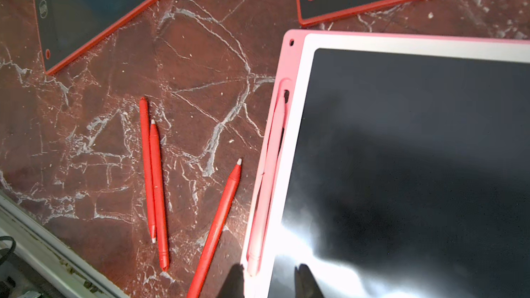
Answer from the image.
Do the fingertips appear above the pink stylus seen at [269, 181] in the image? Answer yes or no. No.
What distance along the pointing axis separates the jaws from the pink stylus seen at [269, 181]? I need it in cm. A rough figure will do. Something like 7 centimetres.
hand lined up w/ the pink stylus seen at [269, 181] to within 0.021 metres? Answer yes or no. yes
